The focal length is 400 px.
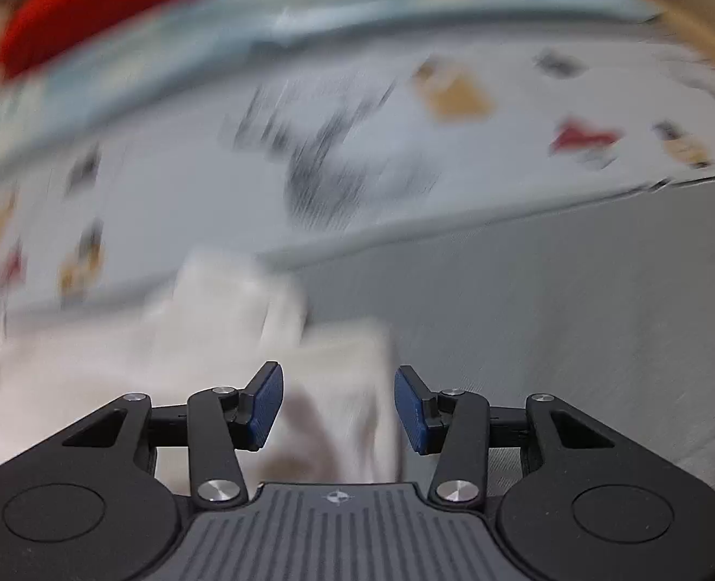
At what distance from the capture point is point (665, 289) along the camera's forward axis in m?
0.222

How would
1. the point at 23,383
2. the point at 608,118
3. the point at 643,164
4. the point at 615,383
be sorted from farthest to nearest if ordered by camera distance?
the point at 608,118, the point at 643,164, the point at 23,383, the point at 615,383

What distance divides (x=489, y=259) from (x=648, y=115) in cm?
30.4

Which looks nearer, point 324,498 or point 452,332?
point 324,498

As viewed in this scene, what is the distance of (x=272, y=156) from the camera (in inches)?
14.28

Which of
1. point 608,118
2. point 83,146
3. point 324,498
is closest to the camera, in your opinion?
point 324,498

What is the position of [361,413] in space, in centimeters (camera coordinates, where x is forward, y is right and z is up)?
(20.9, 0.3, -6.5)

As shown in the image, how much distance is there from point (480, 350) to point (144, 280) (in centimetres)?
25.5

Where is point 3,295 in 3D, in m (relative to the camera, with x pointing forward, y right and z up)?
(0.321, -0.387, -0.009)

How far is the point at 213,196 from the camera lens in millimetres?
342

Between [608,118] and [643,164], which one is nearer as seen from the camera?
[643,164]

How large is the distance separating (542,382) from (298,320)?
0.494 ft

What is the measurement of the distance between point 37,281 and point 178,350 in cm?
22.9

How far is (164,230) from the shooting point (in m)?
0.326

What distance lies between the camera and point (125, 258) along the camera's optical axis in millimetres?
316

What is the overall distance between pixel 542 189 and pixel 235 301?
24.4 centimetres

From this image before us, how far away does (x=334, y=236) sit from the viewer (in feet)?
0.953

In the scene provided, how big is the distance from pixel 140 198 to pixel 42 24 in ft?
2.024

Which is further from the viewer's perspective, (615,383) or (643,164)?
(643,164)

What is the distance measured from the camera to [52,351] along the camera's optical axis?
0.259m

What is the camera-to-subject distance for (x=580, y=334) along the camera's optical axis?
217mm

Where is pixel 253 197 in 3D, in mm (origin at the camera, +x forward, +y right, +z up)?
(330, -88, 78)

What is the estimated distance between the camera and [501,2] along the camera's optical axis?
20.69 inches
